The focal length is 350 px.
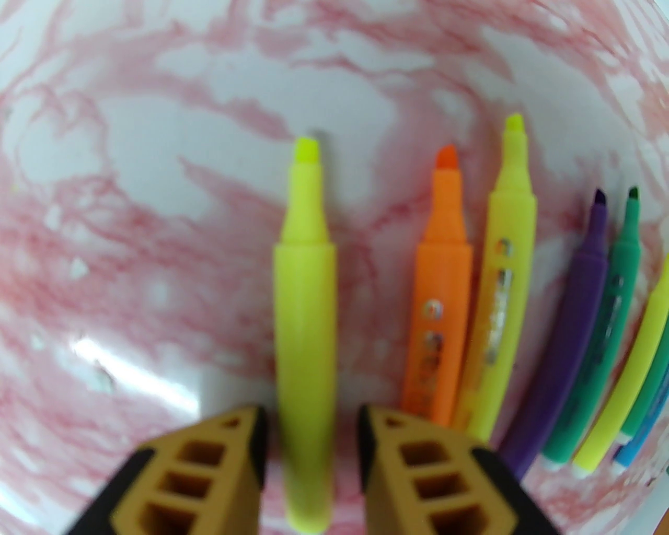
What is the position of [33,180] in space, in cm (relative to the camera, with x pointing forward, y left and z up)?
(8.5, 9.4, 2.4)

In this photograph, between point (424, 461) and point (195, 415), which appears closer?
point (424, 461)

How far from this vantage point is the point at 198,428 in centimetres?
7.1

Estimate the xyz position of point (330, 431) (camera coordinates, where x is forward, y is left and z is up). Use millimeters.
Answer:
(86, -4, -48)

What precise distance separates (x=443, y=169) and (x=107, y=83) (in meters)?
0.10

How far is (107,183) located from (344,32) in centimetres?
8.4

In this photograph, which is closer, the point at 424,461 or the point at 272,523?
the point at 424,461

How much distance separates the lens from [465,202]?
3.73 inches

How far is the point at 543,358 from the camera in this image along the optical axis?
10.0cm

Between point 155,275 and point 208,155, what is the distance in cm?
3.6

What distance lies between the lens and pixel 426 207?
94 mm

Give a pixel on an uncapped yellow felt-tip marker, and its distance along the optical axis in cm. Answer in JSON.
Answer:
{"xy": [306, 314], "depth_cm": 8.1}

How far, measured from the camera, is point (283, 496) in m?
0.10

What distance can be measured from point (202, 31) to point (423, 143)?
7.5cm

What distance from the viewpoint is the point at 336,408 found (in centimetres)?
9.6

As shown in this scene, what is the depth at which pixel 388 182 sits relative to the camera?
9.3 cm

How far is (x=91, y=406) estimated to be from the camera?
9.1cm
